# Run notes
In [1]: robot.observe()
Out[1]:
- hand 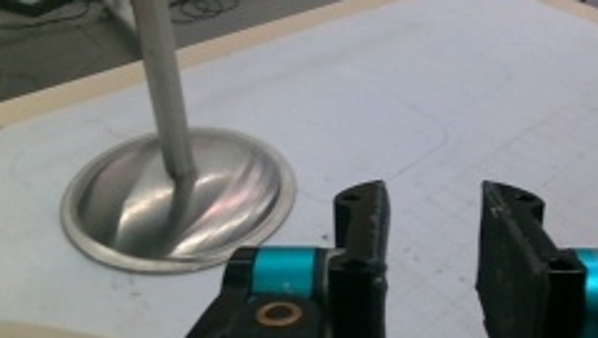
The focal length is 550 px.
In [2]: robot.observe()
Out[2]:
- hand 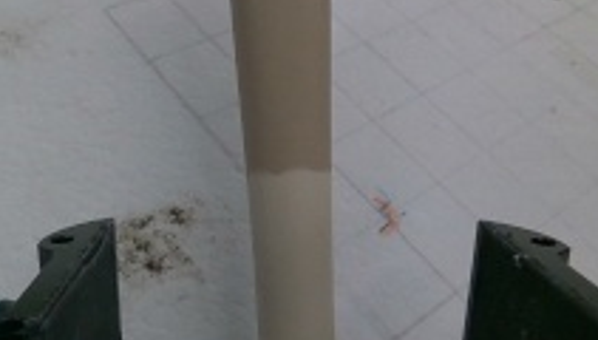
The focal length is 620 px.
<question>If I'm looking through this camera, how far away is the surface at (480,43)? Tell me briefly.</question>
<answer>Roughly 19.9 cm from the viewpoint.</answer>
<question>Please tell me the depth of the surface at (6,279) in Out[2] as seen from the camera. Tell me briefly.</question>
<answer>11.8 cm.</answer>
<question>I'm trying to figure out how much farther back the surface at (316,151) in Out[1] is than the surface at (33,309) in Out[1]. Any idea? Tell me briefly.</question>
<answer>Around 11.0 cm deeper.</answer>
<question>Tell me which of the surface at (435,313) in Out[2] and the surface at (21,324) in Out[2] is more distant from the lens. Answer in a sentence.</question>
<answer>It would be the surface at (435,313) in Out[2].</answer>
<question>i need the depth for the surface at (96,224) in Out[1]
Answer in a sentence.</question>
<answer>It's about 34.9 cm away.</answer>
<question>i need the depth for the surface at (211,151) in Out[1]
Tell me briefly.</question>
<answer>40.4 cm from the camera.</answer>
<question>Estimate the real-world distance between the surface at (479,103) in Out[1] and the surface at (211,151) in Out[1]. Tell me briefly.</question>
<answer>Close to 23.8 cm.</answer>
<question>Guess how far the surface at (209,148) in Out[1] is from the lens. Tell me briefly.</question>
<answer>40.8 cm from the camera.</answer>
